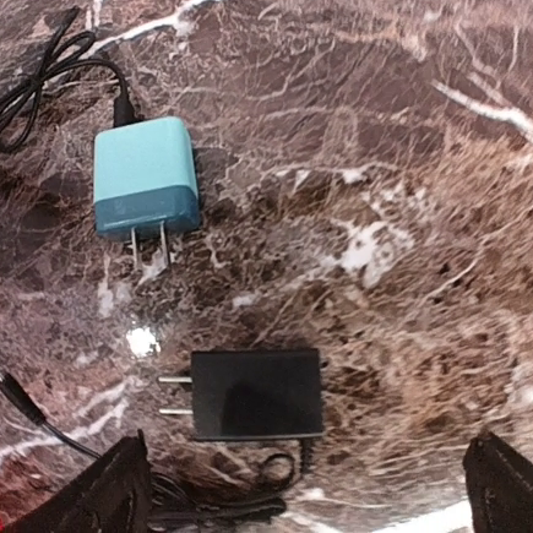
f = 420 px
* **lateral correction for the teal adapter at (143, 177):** Left
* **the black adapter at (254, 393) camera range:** 145mm
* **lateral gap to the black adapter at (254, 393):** 20mm left
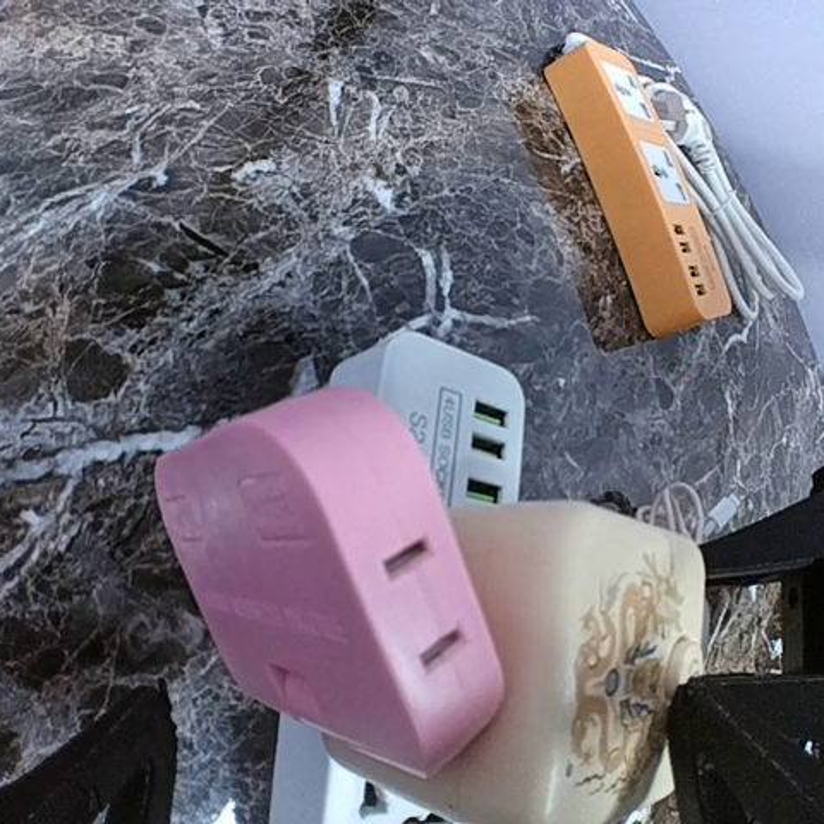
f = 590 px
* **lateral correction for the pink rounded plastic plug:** Left
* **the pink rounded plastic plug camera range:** 68mm
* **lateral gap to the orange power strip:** 106mm right
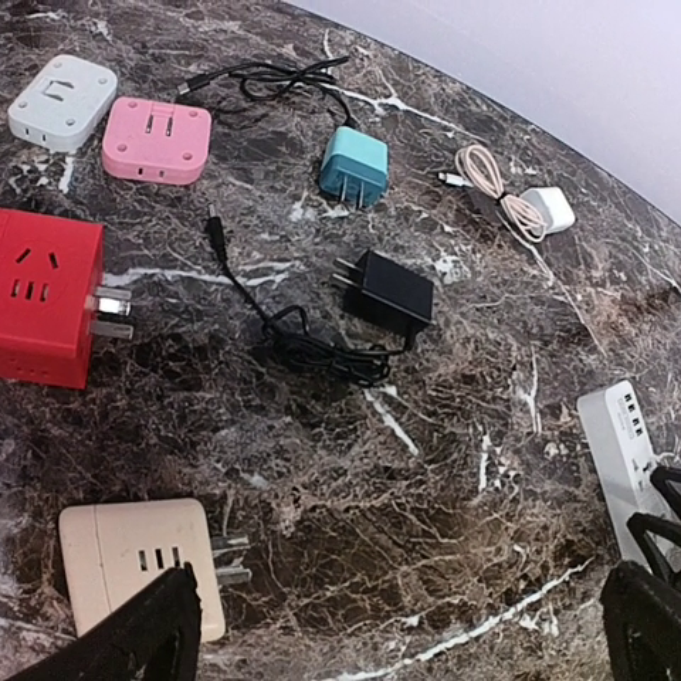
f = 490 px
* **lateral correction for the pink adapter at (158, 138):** Left
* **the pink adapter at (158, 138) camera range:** 246mm
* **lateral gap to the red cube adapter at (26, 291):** 145mm left
